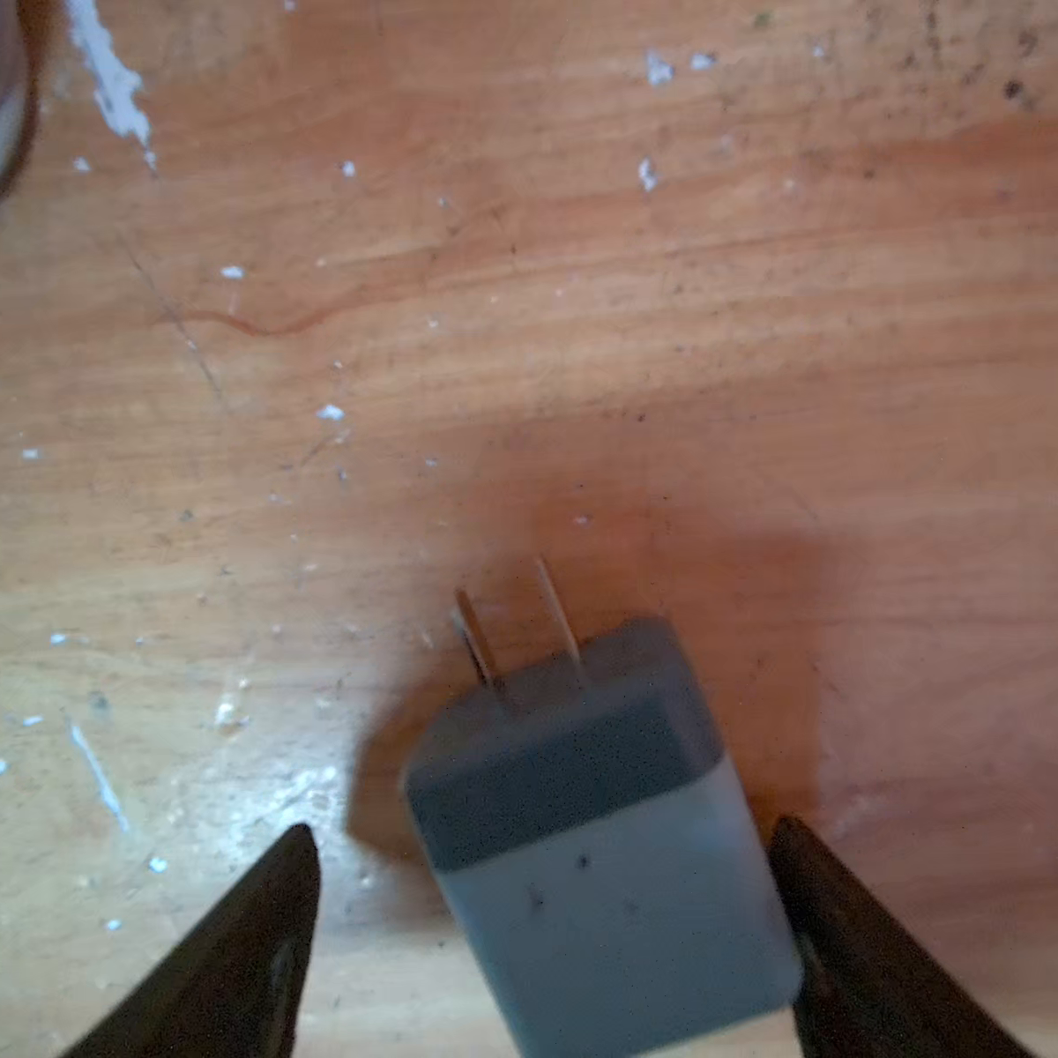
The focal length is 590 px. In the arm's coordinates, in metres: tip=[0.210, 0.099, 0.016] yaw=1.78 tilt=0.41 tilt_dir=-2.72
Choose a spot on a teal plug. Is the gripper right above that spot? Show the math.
Teal plug: at (591, 880)
Where the gripper would land: (551, 853)
Offset right in the image ~ 0.006 m
Offset up in the image ~ 0.010 m (as if seen from straight overhead; perspective puts the point's pixel below the landing spot)
Image right, in the arm's axes = (cos(yaw), sin(yaw)) = (cos(1.78), sin(1.78)) = (-0.208, 0.978)
Image up, in the arm's axes = (-sin(yaw), cos(yaw)) = (-0.978, -0.208)
Move = offset right * image right + offset up * image up = 0.006 * (-0.208, 0.978) + 0.010 * (-0.978, -0.208) = (-0.011, 0.004) m
Goal = tip + move = (0.210, 0.099) + (-0.011, 0.004) = (0.199, 0.103) m
Length of the move = sqrt((-0.011)**2 + 0.004**2) = 0.012 m
Lined up (within 0.02 m)? 0.012 < 0.02, so yes
